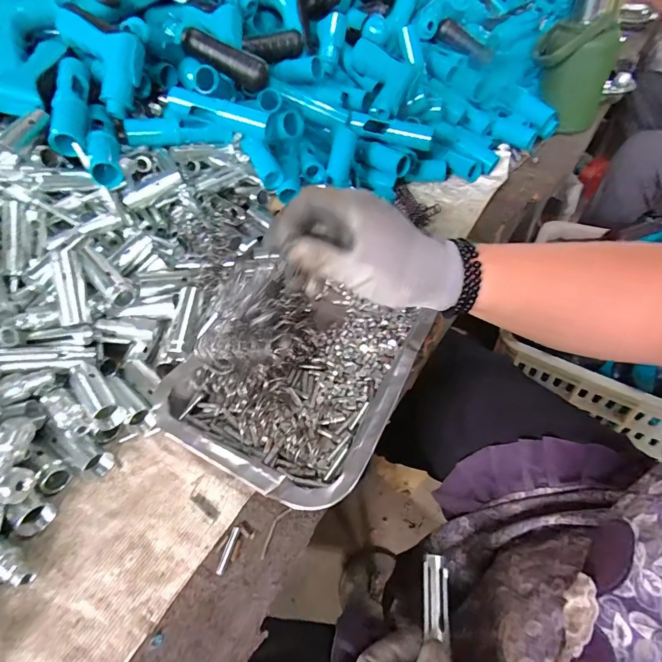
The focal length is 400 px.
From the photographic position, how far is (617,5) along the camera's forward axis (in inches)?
36.85

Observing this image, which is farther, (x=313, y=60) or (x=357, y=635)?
(x=357, y=635)

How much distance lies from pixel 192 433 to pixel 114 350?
0.152 meters

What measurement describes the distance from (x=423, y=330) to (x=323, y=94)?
1.348 feet

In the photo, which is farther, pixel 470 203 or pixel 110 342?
pixel 470 203

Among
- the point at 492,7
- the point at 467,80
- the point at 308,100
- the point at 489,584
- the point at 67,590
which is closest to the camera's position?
the point at 67,590

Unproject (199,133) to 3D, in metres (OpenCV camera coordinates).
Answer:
(-0.159, -0.238, 0.481)

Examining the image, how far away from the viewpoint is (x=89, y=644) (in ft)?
0.802

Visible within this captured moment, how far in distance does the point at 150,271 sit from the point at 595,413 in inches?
28.19

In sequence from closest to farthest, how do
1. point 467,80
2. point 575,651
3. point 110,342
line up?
point 575,651, point 110,342, point 467,80

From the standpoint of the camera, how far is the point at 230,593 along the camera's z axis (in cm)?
25.5

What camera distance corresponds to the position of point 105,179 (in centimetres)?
41.4

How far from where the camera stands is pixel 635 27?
988 mm

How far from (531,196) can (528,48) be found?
288 mm

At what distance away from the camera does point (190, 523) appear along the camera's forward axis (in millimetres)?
290

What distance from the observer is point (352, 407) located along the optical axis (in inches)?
13.32

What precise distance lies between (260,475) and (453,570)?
272 mm

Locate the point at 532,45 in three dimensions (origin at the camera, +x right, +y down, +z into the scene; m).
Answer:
(0.328, -0.465, 0.648)

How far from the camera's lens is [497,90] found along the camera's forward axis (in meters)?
0.647

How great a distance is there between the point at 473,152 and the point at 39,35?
586 millimetres

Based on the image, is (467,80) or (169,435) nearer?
(169,435)

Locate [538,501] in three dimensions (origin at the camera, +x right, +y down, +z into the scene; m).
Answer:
(0.204, 0.168, 0.393)

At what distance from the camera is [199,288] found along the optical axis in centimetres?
39.7
